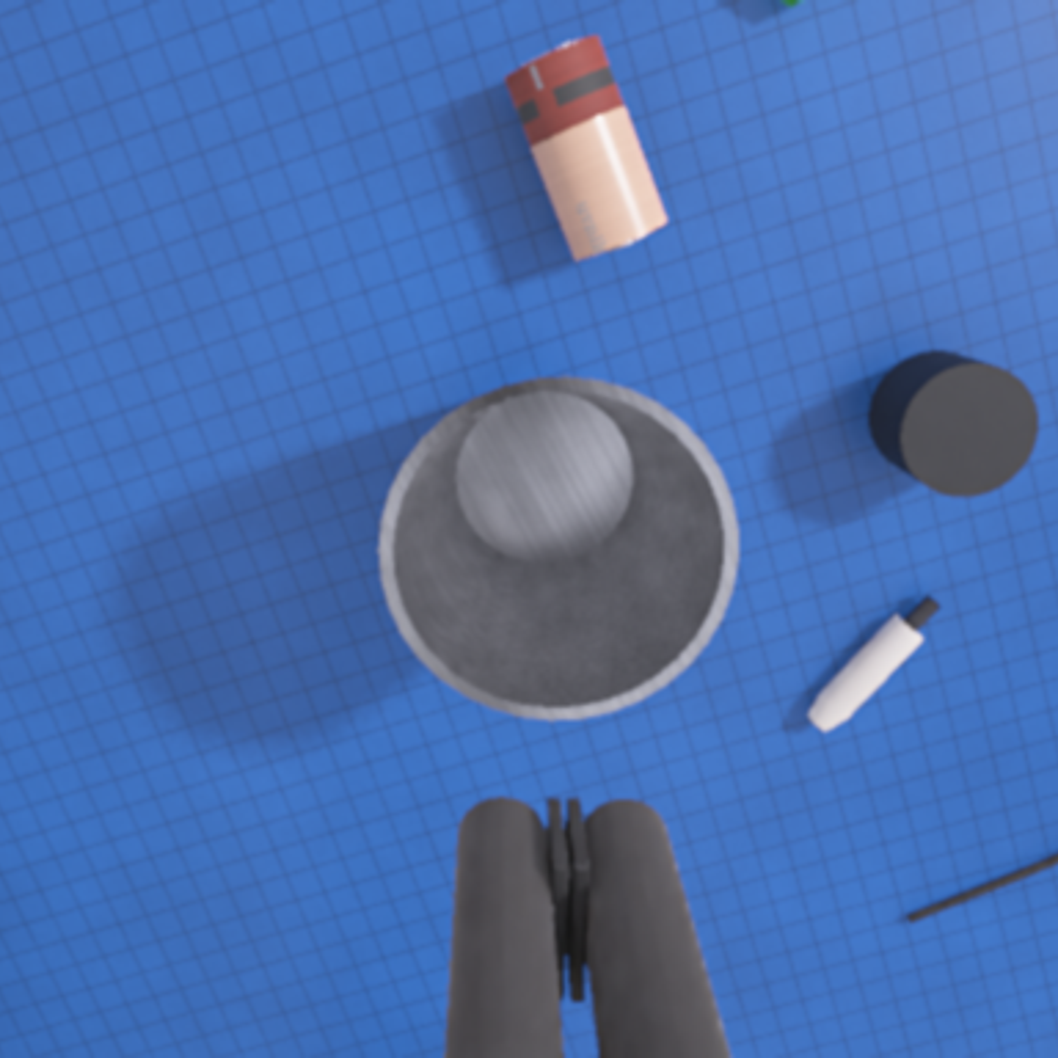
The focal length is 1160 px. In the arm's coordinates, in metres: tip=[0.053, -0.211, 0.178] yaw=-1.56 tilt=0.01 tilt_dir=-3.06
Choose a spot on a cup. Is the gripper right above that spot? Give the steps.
Cup: pixel (557, 546)
Going straight down, the gripper lands at: (523, 495)
Gap right in the picture ≈ 0.011 m
Gap up in the picture ≈ -0.015 m
Picture right, in the arm's axes = (cos(yaw), sin(yaw)) = (cos(-1.56), sin(-1.56)) = (0.011, -1.000)
Picture up, in the arm's axes = (-sin(yaw), cos(yaw)) = (1.000, 0.011)
Move = gap right * picture right + gap up * picture up = 0.011 * (0.011, -1.000) + (-0.015) * (1.000, 0.011) = (-0.015, -0.011) m
Target = tip + move = (0.053, -0.211) + (-0.015, -0.011) = (0.038, -0.222) m
Distance to move = sqrt((-0.015)^2 + (-0.011)^2) = 0.019 m
Lined up (within 0.02 m)? 0.019 < 0.02, so yes
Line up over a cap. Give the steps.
Cap: pixel (954, 422)
Going straight down, the gripper lands at: (523, 495)
Gap right in the picture ≈ 0.112 m
Gap up in the picture ≈ 0.028 m
Picture right, in the arm's axes = (cos(yaw), sin(yaw)) = (cos(-1.56), sin(-1.56)) = (0.011, -1.000)
Picture up, in the arm's axes = (-sin(yaw), cos(yaw)) = (1.000, 0.011)
Move = gap right * picture right + gap up * picture up = 0.112 * (0.011, -1.000) + 0.028 * (1.000, 0.011) = (0.029, -0.112) m
Target = tip + move = (0.053, -0.211) + (0.029, -0.112) = (0.082, -0.323) m
Distance to move = sqrt(0.029^2 + (-0.112)^2) = 0.116 m
Lined up before the move (within 0.02 m)? 0.116 >= 0.02, so no
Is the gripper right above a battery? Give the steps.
Battery: pixel (585, 147)
Going straight down, the gripper lands at: (523, 495)
Gap right in the picture ≈ 0.012 m
Gap up in the picture ≈ 0.096 m
Picture right, in the arm's axes = (cos(yaw), sin(yaw)) = (cos(-1.56), sin(-1.56)) = (0.011, -1.000)
Picture up, in the arm's axes = (-sin(yaw), cos(yaw)) = (1.000, 0.011)
Move = gap right * picture right + gap up * picture up = 0.012 * (0.011, -1.000) + 0.096 * (1.000, 0.011) = (0.096, -0.011) m
Target = tip + move = (0.053, -0.211) + (0.096, -0.011) = (0.149, -0.222) m
Distance to move = sqrt(0.096^2 + (-0.011)^2) = 0.097 m
Lined up (within 0.02 m)? 0.097 >= 0.02, so no
